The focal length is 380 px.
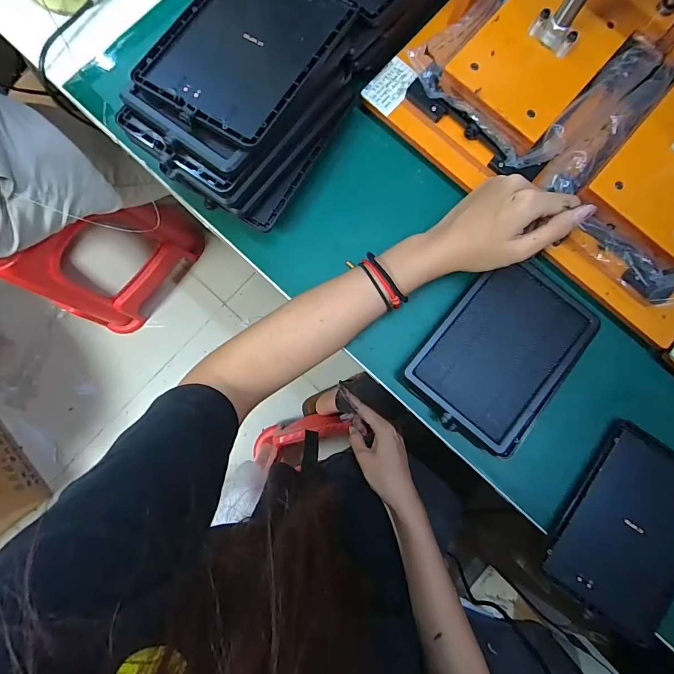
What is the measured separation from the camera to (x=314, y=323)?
0.325 m

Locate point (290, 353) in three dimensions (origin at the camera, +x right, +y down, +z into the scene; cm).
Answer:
(-3.9, 1.3, 32.4)

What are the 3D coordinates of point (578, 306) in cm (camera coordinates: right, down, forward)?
(22.8, -2.9, 35.0)

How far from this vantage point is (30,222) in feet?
2.028

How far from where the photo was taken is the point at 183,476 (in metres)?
0.242

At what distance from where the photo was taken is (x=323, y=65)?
1.021 ft

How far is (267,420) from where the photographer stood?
1094 mm

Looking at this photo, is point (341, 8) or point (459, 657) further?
point (459, 657)

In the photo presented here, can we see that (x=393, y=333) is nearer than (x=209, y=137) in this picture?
No

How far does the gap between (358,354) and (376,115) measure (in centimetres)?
23.6

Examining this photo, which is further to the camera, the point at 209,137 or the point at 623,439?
the point at 623,439

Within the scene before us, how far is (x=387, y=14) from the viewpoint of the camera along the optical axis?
0.327 metres

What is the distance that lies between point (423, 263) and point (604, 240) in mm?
159

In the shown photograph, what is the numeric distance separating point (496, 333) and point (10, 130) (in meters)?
0.725

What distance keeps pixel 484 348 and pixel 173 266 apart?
993 millimetres

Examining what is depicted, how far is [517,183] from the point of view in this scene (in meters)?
0.291

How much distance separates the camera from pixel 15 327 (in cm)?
110.4

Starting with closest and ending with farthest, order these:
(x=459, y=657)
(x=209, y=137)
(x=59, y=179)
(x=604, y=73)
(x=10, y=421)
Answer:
(x=209, y=137) < (x=604, y=73) < (x=459, y=657) < (x=59, y=179) < (x=10, y=421)

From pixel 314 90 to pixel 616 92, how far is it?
0.271m

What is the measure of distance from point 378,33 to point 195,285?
3.060ft

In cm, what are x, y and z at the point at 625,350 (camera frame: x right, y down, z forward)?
(28.1, 1.2, 36.1)

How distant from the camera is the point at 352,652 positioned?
37.5 centimetres

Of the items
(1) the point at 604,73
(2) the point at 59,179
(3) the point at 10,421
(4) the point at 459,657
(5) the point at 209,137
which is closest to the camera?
(5) the point at 209,137
